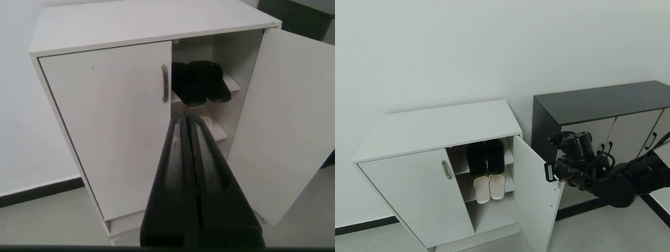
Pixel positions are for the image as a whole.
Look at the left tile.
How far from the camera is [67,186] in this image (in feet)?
3.634

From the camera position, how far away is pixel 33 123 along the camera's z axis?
2.762 ft

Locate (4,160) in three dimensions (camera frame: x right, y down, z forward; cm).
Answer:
(-65.1, 13.6, 91.4)

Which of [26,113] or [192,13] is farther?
[26,113]

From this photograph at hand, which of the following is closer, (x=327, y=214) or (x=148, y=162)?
(x=148, y=162)

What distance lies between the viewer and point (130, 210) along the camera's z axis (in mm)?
880

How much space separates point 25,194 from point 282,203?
1.099m

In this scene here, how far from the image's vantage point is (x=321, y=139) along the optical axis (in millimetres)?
602

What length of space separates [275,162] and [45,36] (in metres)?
0.725

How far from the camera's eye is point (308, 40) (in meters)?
0.519

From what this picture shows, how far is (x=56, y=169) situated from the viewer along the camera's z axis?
1.035m

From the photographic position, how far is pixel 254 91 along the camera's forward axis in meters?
0.687

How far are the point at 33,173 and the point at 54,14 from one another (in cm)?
73.1

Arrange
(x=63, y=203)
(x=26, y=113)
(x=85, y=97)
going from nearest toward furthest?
(x=85, y=97)
(x=26, y=113)
(x=63, y=203)

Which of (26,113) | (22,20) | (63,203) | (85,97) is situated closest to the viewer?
(85,97)

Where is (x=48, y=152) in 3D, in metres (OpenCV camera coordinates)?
(-0.496, 0.109, 0.954)

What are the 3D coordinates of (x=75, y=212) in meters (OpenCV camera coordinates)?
(-0.429, 0.403, 1.057)

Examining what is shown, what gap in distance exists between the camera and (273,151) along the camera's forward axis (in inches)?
28.93

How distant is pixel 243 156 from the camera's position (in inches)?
33.43

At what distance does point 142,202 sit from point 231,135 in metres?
0.422

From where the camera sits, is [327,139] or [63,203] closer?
[327,139]

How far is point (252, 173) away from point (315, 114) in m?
0.344

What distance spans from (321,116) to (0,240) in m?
1.231
